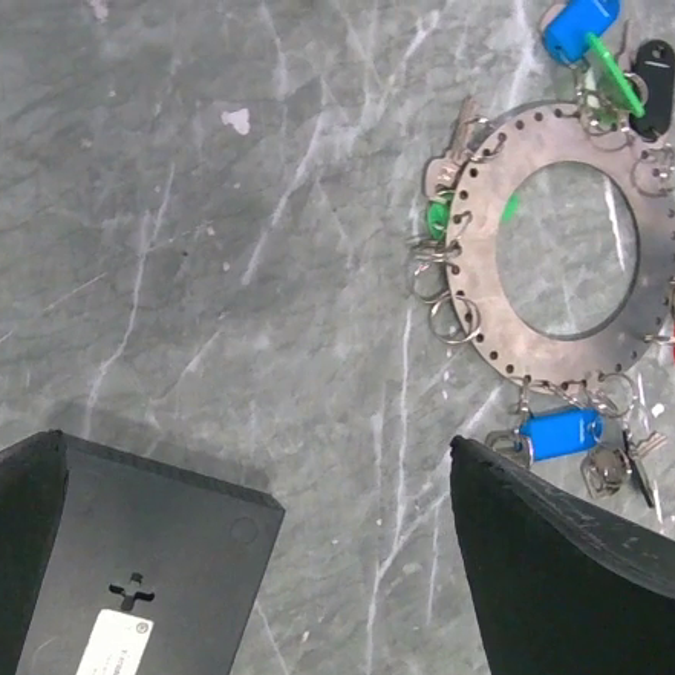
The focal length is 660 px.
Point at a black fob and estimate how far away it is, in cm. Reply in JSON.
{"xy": [652, 78], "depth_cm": 32.7}
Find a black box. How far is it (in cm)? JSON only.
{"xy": [158, 605], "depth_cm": 26.1}
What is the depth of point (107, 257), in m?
0.271
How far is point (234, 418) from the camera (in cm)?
28.9
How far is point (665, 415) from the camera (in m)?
0.348
